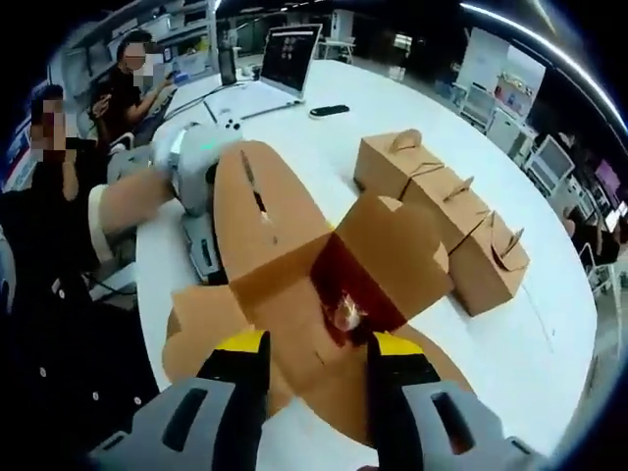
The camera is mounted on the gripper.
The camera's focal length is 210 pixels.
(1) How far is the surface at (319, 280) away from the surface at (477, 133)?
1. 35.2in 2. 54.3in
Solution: 1.
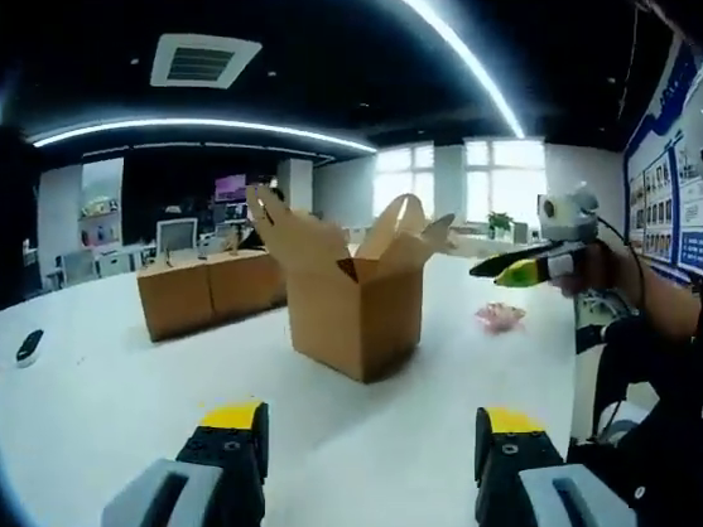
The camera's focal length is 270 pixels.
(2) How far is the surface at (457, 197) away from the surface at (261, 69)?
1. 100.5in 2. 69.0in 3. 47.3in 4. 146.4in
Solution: 4.
